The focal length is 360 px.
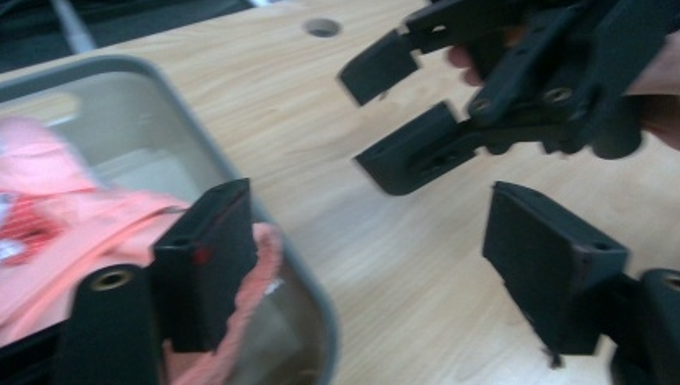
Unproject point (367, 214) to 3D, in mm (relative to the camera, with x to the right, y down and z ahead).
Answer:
(23, 19, 299)

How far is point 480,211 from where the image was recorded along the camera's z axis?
31.4 cm

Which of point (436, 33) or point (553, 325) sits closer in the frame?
point (553, 325)

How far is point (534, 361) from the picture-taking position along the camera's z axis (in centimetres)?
24.1

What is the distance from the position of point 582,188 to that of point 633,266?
3.24 inches

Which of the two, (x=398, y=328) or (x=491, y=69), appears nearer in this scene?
(x=491, y=69)

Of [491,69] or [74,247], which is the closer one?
[74,247]

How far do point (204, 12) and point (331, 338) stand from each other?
175.5 centimetres

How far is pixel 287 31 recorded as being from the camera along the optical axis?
45.5 centimetres

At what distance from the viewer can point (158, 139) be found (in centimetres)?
30.2

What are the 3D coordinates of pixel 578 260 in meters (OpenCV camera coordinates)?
(0.046, 0.013, 0.068)

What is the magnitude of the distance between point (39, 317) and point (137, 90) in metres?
0.21

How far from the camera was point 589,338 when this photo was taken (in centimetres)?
7.3

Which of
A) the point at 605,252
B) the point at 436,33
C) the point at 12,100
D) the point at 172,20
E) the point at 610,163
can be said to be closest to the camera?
the point at 605,252

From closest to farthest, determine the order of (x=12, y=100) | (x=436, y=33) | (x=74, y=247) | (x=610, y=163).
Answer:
(x=74, y=247) < (x=436, y=33) < (x=12, y=100) < (x=610, y=163)

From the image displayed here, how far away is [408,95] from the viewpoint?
0.40m

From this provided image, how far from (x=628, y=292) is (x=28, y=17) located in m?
1.96

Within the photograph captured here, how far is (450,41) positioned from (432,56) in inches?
11.67

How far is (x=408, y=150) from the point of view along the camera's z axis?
0.14 m

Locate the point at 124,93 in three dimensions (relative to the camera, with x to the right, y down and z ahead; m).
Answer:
(-0.164, -0.075, 0.268)

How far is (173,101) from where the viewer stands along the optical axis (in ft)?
0.76

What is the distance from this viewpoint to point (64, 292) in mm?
120

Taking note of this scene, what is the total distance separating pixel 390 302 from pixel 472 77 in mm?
159
